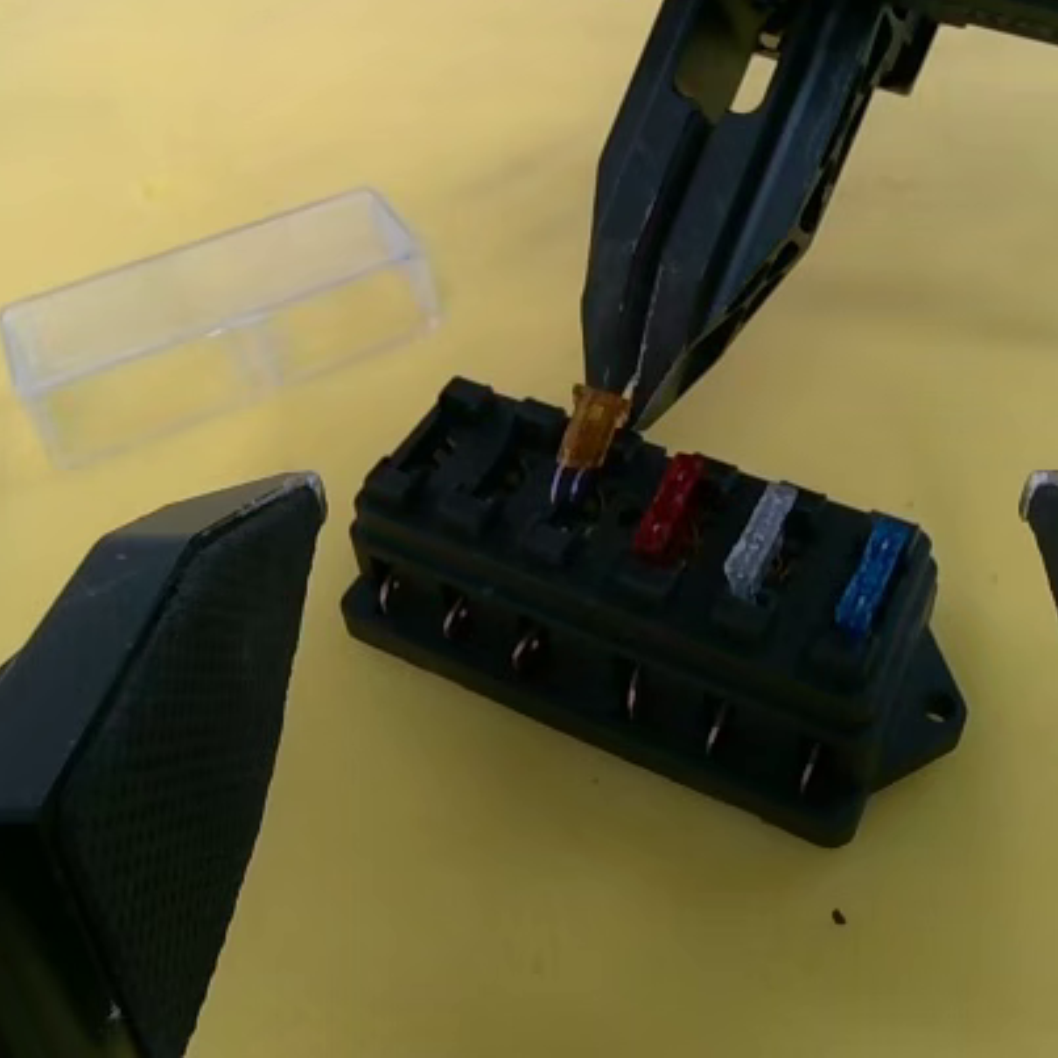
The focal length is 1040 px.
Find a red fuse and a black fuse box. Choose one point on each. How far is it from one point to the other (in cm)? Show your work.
Red fuse: pixel (662, 539), depth: about 16.7 cm
Black fuse box: pixel (762, 702), depth: about 15.8 cm
Difference across the image: about 2.8 cm
Depth difference = 16.7 - 15.8 = 0.9 cm
Distance = sqrt(difference across the image^2 + depth difference^2) = sqrt(2.8^2 + 0.9^2) = 2.9 cm
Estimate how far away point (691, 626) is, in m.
0.161
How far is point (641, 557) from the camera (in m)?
0.167
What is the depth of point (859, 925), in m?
0.154
